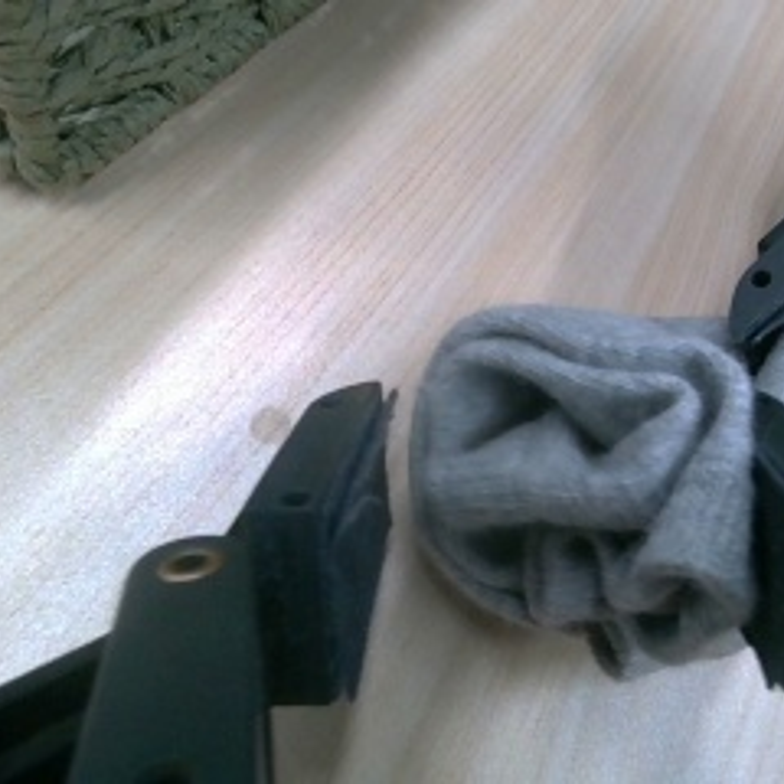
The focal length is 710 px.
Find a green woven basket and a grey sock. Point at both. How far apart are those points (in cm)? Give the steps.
Green woven basket: pixel (44, 80), depth ≈ 9.9 cm
Grey sock: pixel (583, 429), depth ≈ 8.9 cm
Offset across the image ≈ 8.9 cm
Depth offset = 9.9 - 8.9 = 1.0 cm
Straight-line distance = √(offset across the image² + depth offset²) = √(8.9² + 1.0²) = 9.0 cm
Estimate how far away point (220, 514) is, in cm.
10.5
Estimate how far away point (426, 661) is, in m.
0.105
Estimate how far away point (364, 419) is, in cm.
8.5
